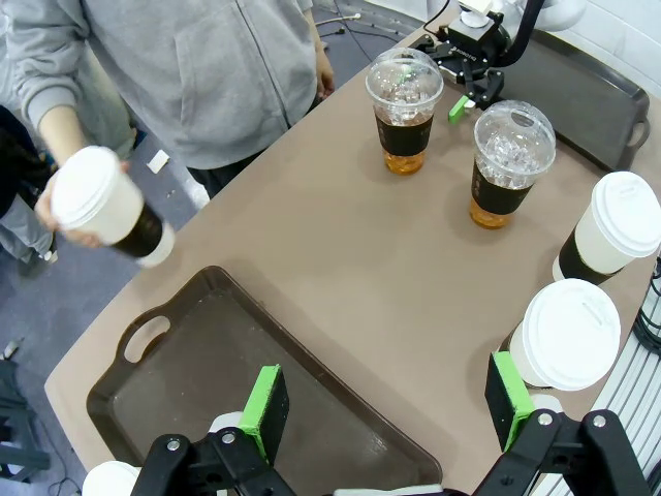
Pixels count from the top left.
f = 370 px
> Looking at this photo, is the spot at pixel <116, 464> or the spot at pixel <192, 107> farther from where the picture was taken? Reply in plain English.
I'd go with the spot at pixel <192, 107>.
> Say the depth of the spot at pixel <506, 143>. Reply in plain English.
0.334 metres.
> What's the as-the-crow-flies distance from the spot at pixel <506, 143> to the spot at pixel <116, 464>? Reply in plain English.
Looks like 0.472 metres.
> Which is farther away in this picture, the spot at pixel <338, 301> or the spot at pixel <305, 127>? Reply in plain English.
The spot at pixel <305, 127> is farther.
